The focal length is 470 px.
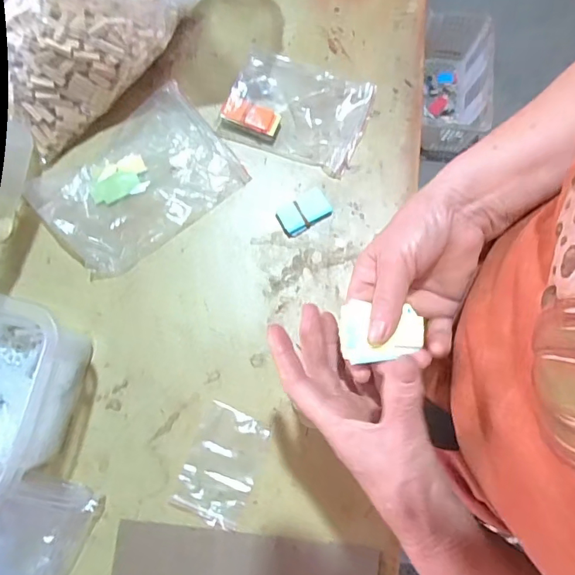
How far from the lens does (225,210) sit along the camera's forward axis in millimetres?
577

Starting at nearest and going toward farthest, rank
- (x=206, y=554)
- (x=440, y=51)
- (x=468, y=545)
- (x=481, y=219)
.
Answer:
(x=468, y=545)
(x=481, y=219)
(x=206, y=554)
(x=440, y=51)

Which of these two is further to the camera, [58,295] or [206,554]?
[58,295]

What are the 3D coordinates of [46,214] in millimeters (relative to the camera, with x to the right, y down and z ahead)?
(-275, -83, 535)

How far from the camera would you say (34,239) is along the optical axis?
57.4 cm

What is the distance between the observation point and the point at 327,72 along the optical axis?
583mm

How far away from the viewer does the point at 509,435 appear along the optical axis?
253mm

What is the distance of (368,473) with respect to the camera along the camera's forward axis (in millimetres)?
292

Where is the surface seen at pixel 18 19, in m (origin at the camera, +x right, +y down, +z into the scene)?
(-0.282, -0.281, 0.492)

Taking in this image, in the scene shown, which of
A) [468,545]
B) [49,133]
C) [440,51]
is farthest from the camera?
[440,51]

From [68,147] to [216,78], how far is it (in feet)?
0.675

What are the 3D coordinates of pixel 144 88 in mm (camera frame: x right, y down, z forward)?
(-182, -255, 601)

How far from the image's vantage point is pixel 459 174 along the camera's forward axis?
0.320 metres

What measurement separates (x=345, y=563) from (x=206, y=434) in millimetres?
203

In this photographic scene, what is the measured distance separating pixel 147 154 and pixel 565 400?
1.677ft

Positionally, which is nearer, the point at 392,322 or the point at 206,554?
the point at 392,322

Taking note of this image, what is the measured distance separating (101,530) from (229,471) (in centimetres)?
15.2

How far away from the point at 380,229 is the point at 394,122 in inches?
5.54

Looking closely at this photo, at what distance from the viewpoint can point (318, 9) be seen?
2.048ft

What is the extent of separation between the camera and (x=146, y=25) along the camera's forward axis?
539mm

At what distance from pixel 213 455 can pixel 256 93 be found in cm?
44.0

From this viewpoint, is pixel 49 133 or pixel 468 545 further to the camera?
pixel 49 133

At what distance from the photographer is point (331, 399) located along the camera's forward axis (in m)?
0.321
